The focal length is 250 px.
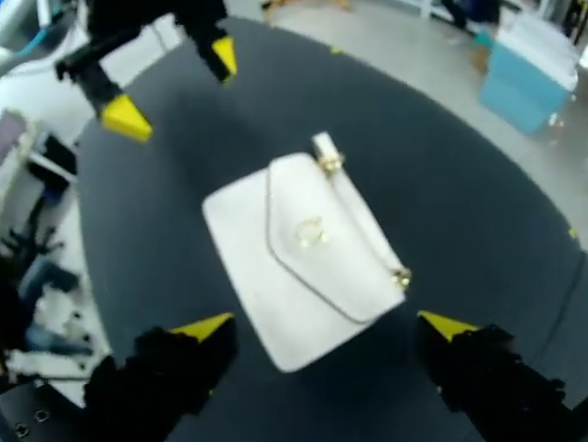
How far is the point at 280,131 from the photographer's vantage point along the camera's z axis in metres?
0.373

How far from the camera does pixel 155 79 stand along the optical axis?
1.894 ft

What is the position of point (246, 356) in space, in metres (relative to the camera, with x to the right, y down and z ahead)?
(-0.059, 0.154, 0.257)

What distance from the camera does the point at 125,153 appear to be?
458mm

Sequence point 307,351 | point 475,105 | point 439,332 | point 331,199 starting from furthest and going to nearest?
point 475,105 > point 331,199 > point 307,351 > point 439,332

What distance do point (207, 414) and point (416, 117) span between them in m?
0.519

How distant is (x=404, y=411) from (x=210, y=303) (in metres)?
0.261

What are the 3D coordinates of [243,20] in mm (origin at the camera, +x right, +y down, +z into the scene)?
(-193, -666, 634)

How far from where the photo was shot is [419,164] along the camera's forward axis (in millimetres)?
305

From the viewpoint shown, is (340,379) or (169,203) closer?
(340,379)

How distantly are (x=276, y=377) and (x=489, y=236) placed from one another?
0.309 m

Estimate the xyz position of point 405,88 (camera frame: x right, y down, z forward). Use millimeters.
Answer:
(190, -239, 369)

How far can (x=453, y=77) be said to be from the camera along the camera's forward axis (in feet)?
4.518

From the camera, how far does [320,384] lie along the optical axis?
229 mm

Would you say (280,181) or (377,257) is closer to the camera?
(377,257)

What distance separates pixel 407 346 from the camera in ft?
0.736

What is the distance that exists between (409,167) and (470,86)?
5.807ft

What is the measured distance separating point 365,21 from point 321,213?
2.666 m

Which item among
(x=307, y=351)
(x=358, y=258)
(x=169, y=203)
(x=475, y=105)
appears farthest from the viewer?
(x=475, y=105)

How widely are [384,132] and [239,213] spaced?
236 millimetres

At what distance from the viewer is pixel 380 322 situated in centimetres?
24.2

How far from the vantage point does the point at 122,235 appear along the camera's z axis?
0.368 metres

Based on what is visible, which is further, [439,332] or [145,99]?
[145,99]
